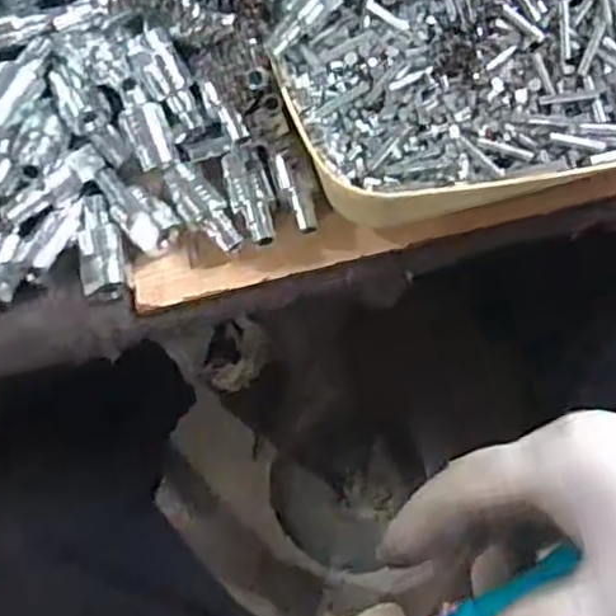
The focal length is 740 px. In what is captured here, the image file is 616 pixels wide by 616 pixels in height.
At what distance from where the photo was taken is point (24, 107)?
36.2 centimetres

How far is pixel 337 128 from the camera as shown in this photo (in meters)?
0.348

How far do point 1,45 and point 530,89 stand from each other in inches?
10.22

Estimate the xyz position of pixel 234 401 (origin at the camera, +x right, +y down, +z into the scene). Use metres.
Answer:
(-0.087, 0.107, 0.980)

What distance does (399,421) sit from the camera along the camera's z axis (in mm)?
1002

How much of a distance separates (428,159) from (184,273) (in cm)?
13.4

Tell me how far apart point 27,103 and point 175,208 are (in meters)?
0.087

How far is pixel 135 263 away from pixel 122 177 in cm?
4.6

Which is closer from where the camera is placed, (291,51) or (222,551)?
(291,51)

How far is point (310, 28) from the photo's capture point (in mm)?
347

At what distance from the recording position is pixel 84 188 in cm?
39.0

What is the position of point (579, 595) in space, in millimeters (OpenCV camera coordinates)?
(84, 85, 242)

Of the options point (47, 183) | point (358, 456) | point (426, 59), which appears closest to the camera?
point (426, 59)

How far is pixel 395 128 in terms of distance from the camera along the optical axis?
0.341 metres

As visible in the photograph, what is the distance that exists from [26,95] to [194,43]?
0.275ft

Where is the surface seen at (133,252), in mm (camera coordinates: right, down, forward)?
(-85, -30, 380)

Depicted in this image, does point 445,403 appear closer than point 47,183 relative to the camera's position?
No

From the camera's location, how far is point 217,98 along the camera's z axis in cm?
36.9

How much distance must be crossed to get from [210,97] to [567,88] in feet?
0.583

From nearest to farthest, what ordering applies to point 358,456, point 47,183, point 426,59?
point 426,59 < point 47,183 < point 358,456

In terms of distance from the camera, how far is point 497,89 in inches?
13.26

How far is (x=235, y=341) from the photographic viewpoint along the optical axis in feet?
3.059

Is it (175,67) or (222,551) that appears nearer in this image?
(175,67)
